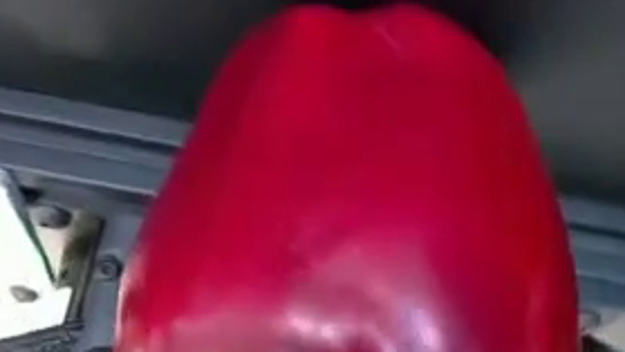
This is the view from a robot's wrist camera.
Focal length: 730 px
Input: What's the depth to the spot at pixel 211,182? Measure in m.
Output: 0.091
Input: Report the depth value at the spot at pixel 151,337. Measure in m.
Output: 0.084
Input: Can you estimate how far the spot at pixel 189,292 is from the spot at pixel 211,182? Measure in m.
Output: 0.015
Input: What depth would a depth sensor at the camera report for the spot at pixel 476,211? Measure in m.
Output: 0.088
Input: Please compare the spot at pixel 563,171 and the spot at pixel 189,292 and say which is nearer to the camera.
Output: spot at pixel 189,292
Input: Judging from the image, how far is the spot at pixel 563,171 from the spot at pixel 151,337? Measure in m.
Output: 0.101
Input: What distance separates the spot at pixel 433,122 from the camera? Measure in m.
Output: 0.094
Input: Depth of the spot at pixel 341,214 from the viewer? Measure in m.
Output: 0.084
